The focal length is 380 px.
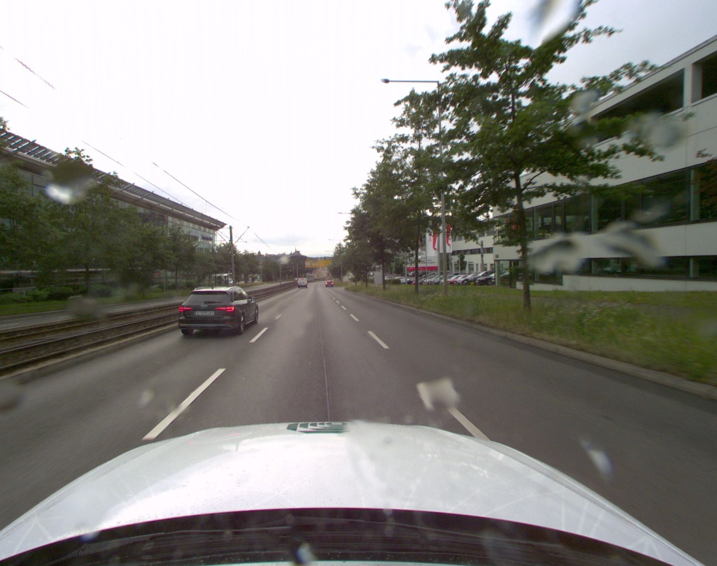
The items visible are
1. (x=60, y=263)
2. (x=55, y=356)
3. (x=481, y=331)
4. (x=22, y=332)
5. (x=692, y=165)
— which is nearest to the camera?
(x=55, y=356)

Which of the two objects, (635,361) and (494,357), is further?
(494,357)

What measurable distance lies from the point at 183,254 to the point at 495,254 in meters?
44.8

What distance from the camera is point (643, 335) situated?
7.70 m

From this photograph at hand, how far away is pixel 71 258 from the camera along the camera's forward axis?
100 feet

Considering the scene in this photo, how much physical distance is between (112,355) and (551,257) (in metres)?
29.1

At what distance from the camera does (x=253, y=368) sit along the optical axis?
6.56 meters

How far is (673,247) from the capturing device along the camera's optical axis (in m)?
20.0

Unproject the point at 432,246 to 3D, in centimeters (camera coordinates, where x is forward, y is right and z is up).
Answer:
(4768, 873, 443)

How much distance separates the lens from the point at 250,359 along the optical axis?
728cm

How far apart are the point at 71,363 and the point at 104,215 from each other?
3661cm

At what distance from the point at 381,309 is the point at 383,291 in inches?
533

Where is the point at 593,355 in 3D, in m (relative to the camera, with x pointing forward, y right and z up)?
(7.23, 4.08, -1.27)

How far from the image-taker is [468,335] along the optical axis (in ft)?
34.2

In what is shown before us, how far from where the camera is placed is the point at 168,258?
47017 mm

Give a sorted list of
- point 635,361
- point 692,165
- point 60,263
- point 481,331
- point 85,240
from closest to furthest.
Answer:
point 635,361
point 481,331
point 692,165
point 60,263
point 85,240

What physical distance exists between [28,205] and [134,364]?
2493 cm

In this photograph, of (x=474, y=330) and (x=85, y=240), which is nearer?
(x=474, y=330)

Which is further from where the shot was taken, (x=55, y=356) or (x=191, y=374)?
(x=55, y=356)

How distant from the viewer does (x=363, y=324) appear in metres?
13.1

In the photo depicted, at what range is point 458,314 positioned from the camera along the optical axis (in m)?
14.4

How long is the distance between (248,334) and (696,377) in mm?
9128

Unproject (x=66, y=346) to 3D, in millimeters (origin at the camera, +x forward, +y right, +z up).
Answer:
(9152, -7843, -1685)
